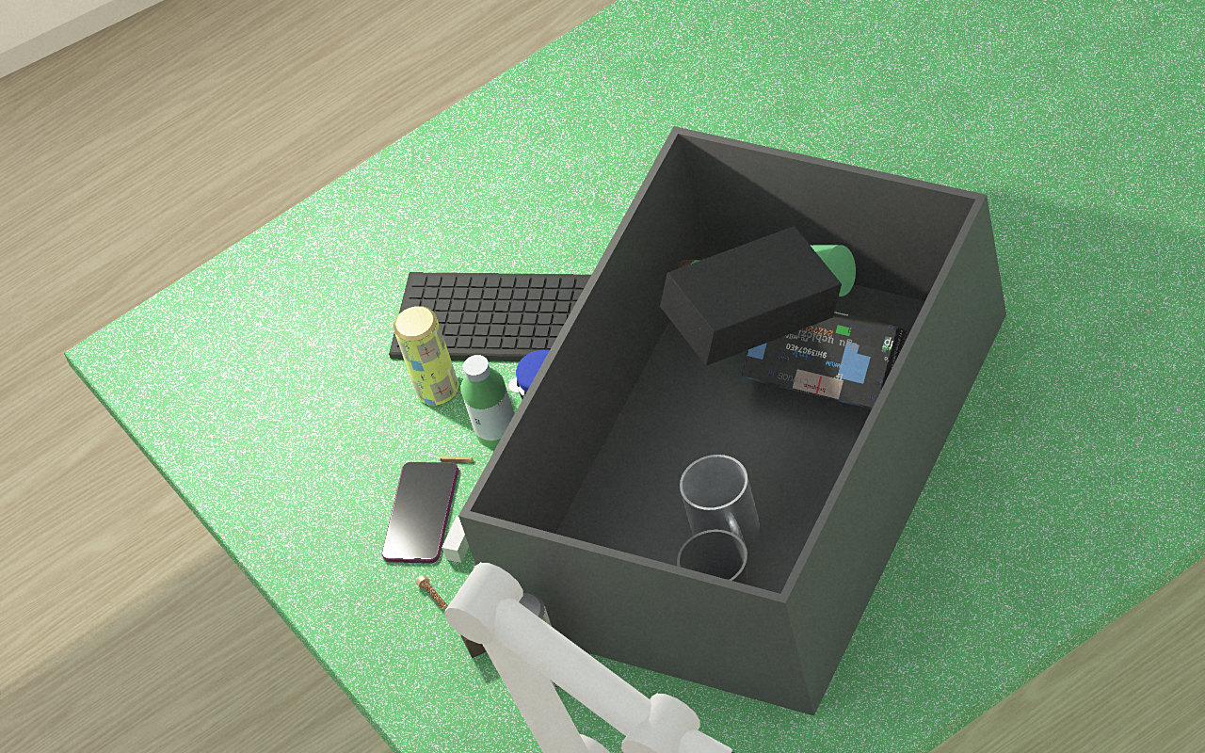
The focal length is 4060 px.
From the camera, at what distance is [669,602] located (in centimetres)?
447.5

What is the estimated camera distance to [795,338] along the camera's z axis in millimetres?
4791

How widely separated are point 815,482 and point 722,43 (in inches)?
28.70

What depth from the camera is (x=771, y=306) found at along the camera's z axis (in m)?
4.609

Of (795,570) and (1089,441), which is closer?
(795,570)

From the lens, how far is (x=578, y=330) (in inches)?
184.46

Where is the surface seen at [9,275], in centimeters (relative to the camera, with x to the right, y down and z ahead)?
(-91.4, -15.6, 625.8)

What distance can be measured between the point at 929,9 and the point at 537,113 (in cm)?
51.8

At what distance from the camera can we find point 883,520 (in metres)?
4.602

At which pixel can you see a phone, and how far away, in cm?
(420, 512), 480.8 cm

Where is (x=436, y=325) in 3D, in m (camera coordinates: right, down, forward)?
(-0.198, -0.061, 4.824)

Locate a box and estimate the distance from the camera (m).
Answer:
(750, 296), 4.615 m

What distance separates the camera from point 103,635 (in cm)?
578.8

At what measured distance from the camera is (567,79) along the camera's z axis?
5214 mm

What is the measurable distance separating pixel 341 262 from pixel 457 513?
1.457 feet

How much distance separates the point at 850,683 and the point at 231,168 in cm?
206.7

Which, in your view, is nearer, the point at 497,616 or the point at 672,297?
the point at 497,616

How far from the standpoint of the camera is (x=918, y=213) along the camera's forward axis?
15.556ft

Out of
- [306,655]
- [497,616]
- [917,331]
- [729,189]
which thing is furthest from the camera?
[306,655]
